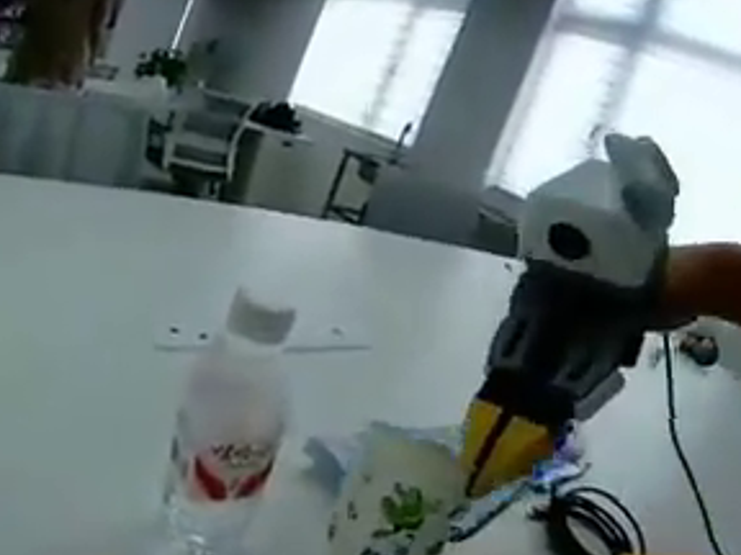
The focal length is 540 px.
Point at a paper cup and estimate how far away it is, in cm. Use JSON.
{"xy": [400, 502], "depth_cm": 25.0}
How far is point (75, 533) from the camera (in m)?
0.279
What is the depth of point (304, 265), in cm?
93.1
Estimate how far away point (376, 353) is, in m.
0.708
